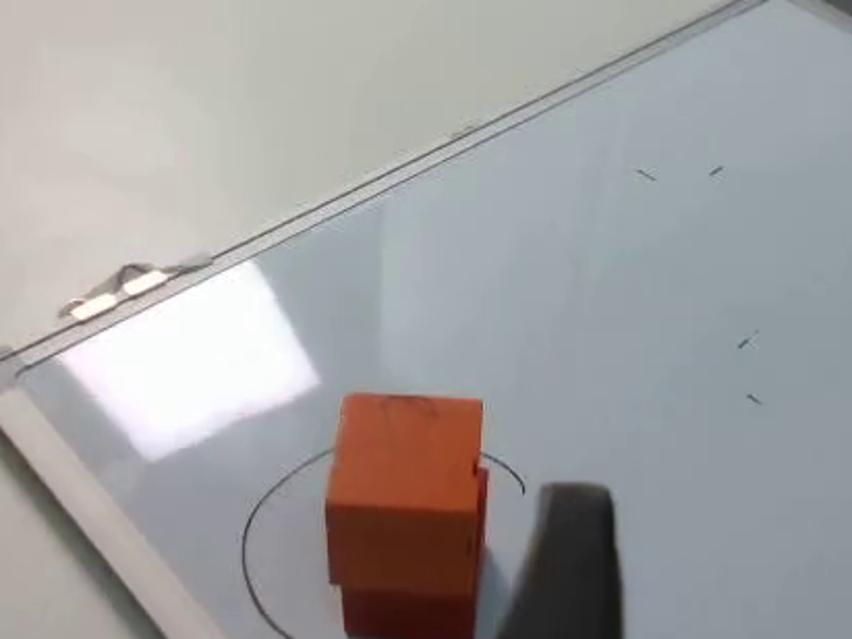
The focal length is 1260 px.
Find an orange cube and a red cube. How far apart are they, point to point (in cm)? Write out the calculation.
Orange cube: at (403, 480), depth ≈ 41.9 cm
Red cube: at (409, 610), depth ≈ 46.7 cm
Difference in the image plane ≈ 5.7 cm
Depth difference = 46.7 - 41.9 = 4.8 cm
Distance = sqrt(difference in the image plane^2 + depth difference^2) = sqrt(5.7^2 + 4.8^2) = 7.5 cm
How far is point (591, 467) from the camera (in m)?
0.555
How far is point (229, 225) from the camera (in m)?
0.662
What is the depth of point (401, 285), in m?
0.632
